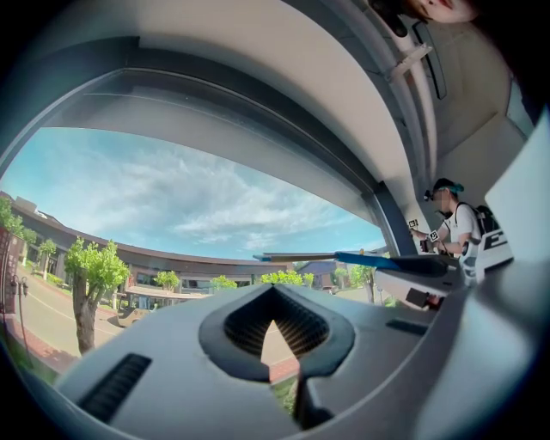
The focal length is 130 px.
Work out how far the squeegee near (344, 258) is from the camera's viewpoint. Report lengths in centimeters. No need to be exact. -> That's 18 centimeters.
Where along the depth axis is the point at (262, 150), counting from the camera? Report lengths in centimeters. No need to be exact. -> 56 centimeters, roughly.
What's the camera depth reading for the point at (236, 214)? Report lengths in centimeters. No need to be exact. -> Somewhere near 57 centimeters.
Estimate the true distance between the point at (377, 151) and the squeegee near (344, 258). Report lengths in centimeters. No need to be exact. -> The distance is about 81 centimeters.
Range to the point at (308, 106)? Report lengths in centimeters. No need to be exact. -> The camera is 41 centimeters from the point at (308, 106).
Quick one: depth of the point at (377, 151)? Report lengths in centimeters. No need to be exact. -> It's about 59 centimeters away.
